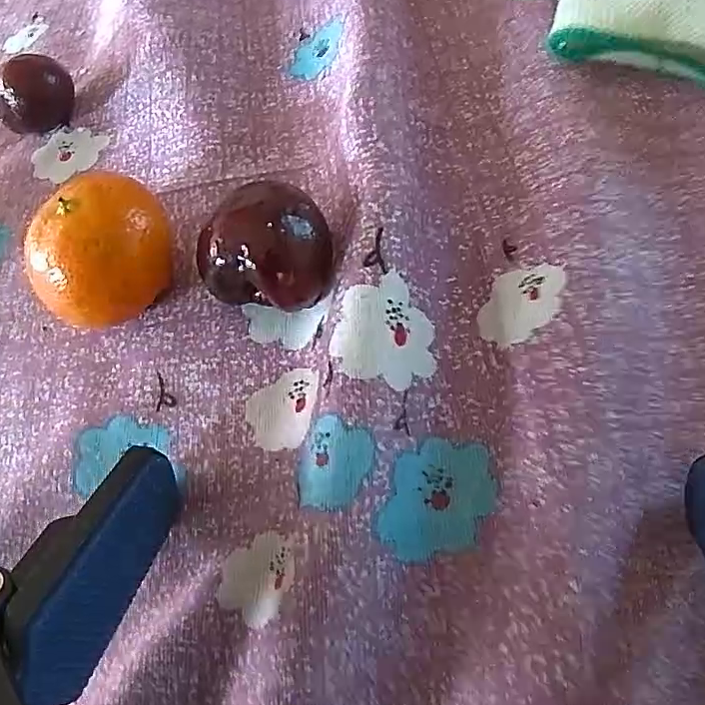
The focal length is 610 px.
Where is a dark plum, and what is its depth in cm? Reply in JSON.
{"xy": [267, 246], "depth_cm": 11.8}
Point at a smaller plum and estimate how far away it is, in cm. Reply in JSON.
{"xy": [34, 93], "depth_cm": 15.1}
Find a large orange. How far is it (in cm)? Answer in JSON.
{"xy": [99, 248], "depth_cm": 11.3}
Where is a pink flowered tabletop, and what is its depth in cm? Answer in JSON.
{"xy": [541, 206], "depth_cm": 13.6}
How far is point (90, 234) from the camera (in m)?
0.112
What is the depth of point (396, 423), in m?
0.106
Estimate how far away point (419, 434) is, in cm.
10.6
